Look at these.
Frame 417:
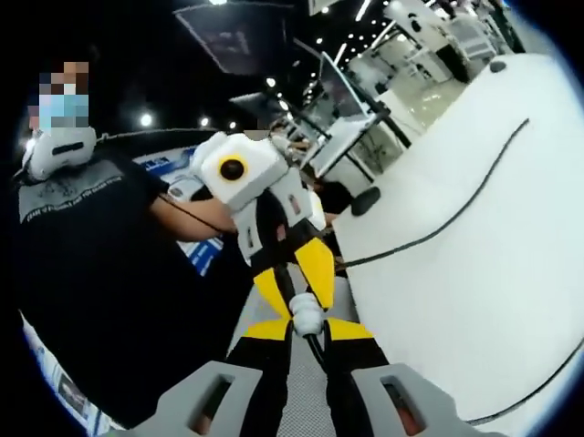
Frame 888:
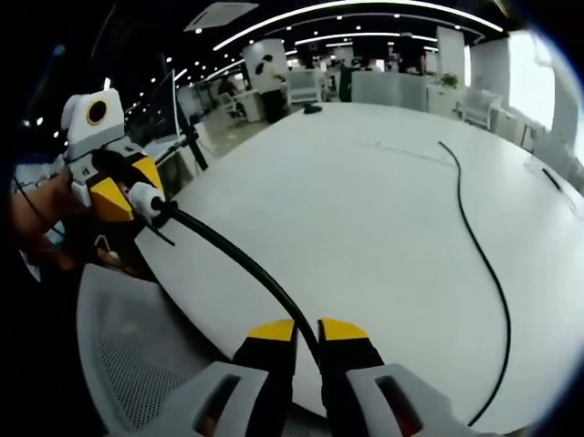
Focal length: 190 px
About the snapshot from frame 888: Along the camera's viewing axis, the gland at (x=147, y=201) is 8.7 centimeters out.
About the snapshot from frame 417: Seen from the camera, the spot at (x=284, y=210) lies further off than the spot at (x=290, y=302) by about 4.1 centimeters.
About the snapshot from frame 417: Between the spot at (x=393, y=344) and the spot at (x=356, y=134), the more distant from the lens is the spot at (x=356, y=134).
